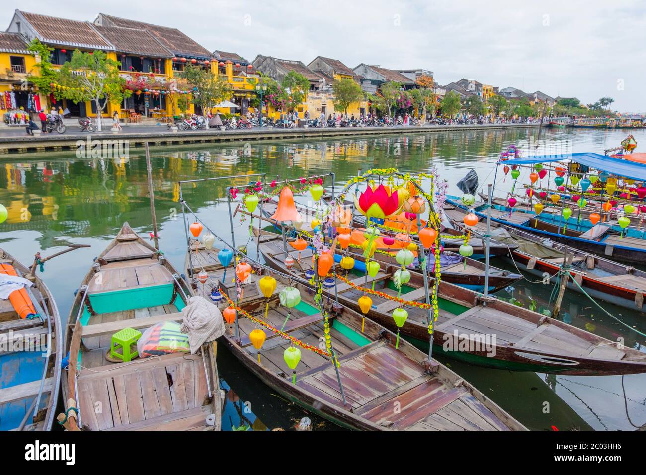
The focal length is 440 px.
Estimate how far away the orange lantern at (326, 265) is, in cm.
640.6
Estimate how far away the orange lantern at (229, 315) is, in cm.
745.7
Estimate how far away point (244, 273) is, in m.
7.668
